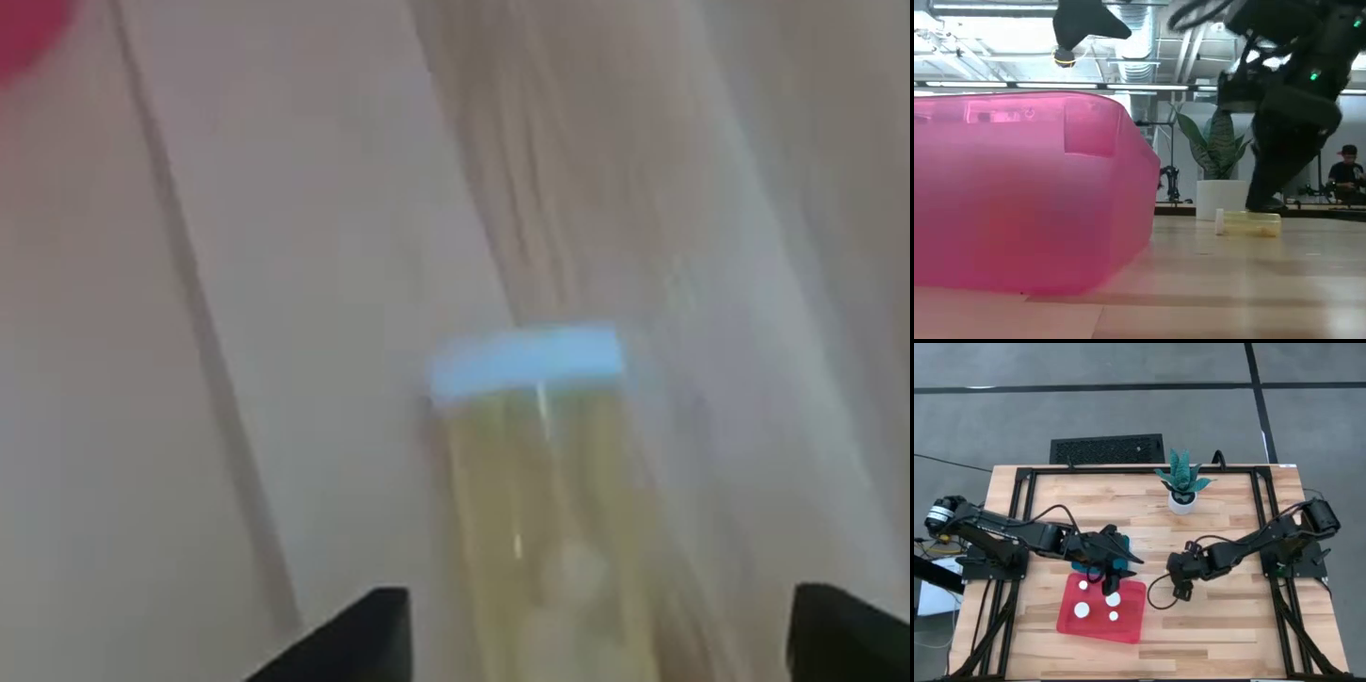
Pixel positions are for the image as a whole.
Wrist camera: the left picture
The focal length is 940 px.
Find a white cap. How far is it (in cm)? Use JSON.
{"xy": [527, 368], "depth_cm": 14.1}
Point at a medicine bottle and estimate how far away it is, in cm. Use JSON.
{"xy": [558, 614], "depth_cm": 13.9}
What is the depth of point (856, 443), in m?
0.143
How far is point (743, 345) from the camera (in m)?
0.145
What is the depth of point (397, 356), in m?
0.144
